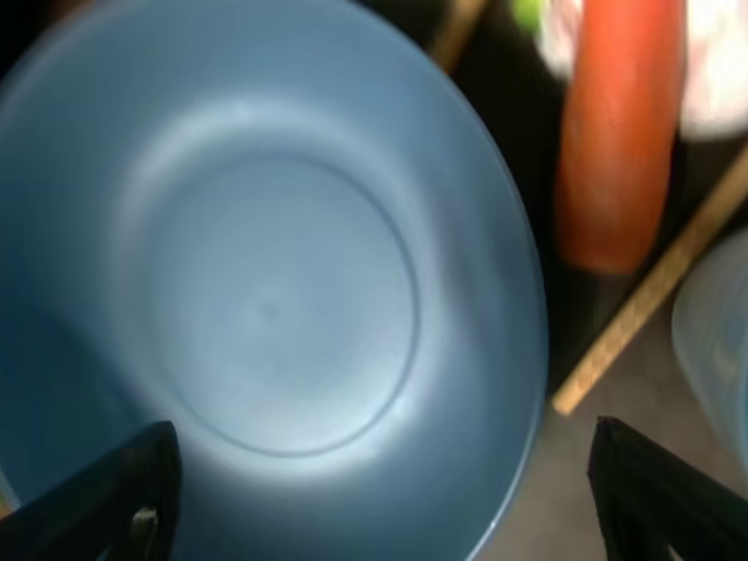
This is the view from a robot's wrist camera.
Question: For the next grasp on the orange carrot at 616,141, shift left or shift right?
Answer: Right

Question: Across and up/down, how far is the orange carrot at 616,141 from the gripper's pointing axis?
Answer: 5.9 cm to the right, then 4.9 cm up

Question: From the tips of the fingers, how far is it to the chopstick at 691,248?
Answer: Approximately 11.1 cm

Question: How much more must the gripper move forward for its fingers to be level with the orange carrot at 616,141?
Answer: Approximately 6.4 cm

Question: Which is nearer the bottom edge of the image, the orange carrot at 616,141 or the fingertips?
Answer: The fingertips

